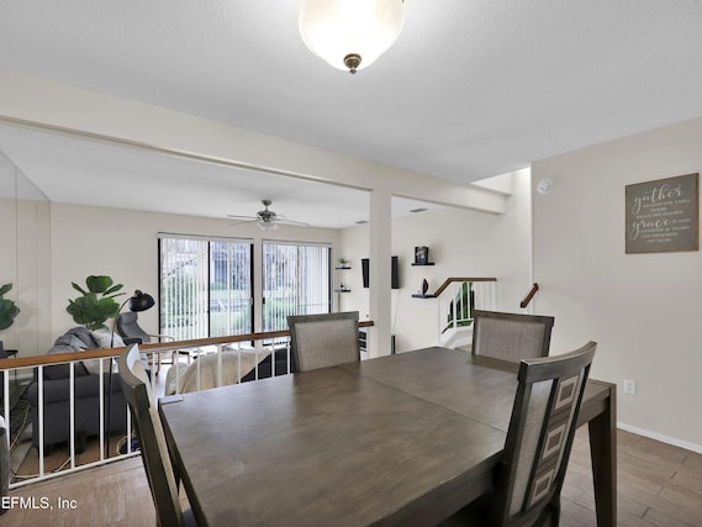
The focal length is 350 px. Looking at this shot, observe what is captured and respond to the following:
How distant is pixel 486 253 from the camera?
4755 mm

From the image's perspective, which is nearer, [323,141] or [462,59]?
[462,59]

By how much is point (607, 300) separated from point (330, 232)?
5.39 meters

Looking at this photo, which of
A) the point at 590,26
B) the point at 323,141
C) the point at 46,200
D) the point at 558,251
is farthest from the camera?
the point at 46,200

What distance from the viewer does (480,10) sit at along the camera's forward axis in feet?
4.70

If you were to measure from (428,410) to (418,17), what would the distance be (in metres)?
1.59

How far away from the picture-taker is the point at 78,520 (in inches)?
65.1

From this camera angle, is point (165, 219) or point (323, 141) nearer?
point (323, 141)

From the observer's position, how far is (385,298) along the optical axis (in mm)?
3198

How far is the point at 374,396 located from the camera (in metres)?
1.47

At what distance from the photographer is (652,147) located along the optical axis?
9.05 feet

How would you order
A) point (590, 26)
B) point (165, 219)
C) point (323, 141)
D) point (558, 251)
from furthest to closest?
point (165, 219), point (558, 251), point (323, 141), point (590, 26)

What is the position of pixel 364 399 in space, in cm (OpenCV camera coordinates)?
(5, 56, 144)

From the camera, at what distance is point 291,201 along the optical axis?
489 cm

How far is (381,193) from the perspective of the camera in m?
3.30

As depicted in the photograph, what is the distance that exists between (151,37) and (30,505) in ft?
7.97

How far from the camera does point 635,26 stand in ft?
5.13

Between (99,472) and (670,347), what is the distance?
3982mm

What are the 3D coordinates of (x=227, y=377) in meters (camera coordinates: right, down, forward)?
(-1.16, 1.06, 3.18)

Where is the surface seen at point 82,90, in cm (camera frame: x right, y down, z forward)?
(-151, -97, 186)

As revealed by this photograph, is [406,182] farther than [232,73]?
Yes

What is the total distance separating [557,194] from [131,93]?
3470mm

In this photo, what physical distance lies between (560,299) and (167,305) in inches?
218
